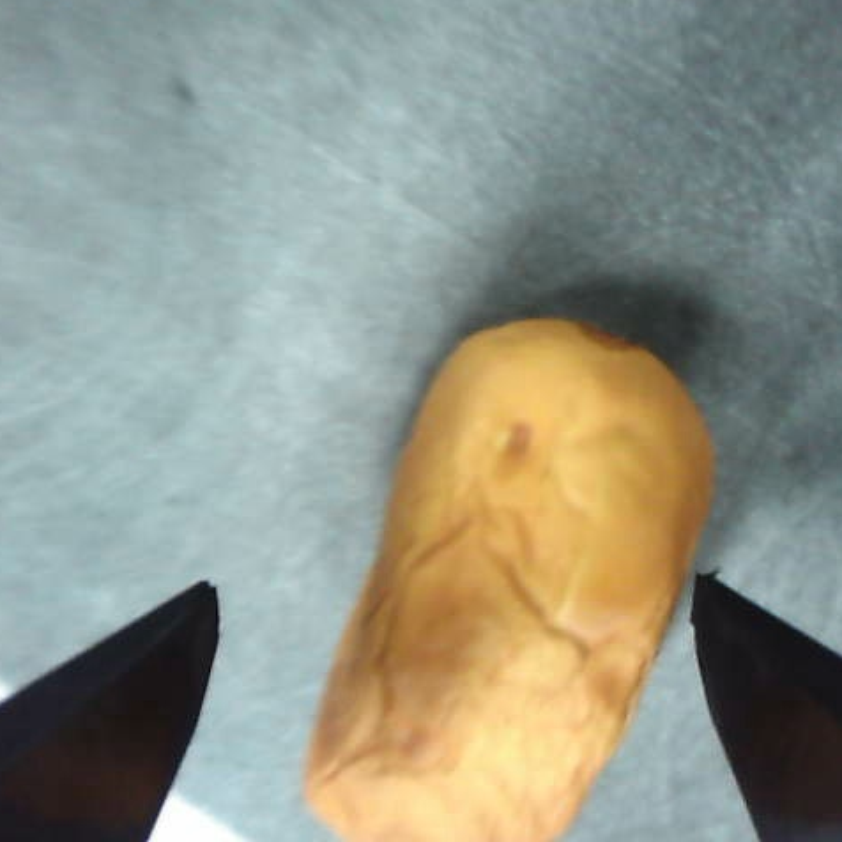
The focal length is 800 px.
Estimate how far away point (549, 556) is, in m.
0.109
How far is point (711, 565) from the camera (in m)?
0.152
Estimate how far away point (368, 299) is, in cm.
15.2
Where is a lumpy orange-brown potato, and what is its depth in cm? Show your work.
Location: (552, 496)
Endpoints: (380, 554), (656, 646)
Span in pixels = √((656 - 380)² + (646 - 554)²) = 291 px
Physical span ≈ 4.2 cm
Distance from the camera = focal length × physical span / span in pixels = 800 × 4.2 / 291 = 11.5 cm
